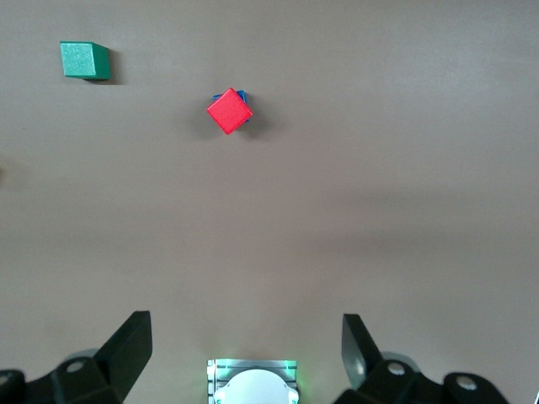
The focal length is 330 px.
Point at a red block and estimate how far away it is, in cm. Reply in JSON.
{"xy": [229, 111], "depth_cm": 47.3}
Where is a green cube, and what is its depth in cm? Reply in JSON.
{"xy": [85, 59], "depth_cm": 48.8}
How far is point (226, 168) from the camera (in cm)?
59.1
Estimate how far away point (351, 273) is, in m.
0.658
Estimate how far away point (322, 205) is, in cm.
61.6
